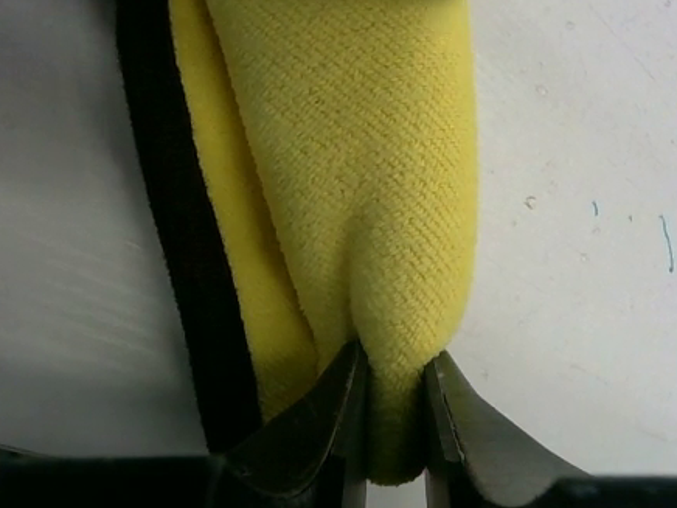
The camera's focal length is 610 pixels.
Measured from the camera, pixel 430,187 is 0.123 m away.
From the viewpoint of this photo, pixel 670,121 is 0.224 m away.
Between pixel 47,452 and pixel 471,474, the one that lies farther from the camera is pixel 47,452.
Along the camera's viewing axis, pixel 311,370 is 0.144 m out.
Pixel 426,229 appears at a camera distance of 0.123 m.
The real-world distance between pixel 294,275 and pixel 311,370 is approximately 0.024 m.
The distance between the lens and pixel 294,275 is 0.135 m.
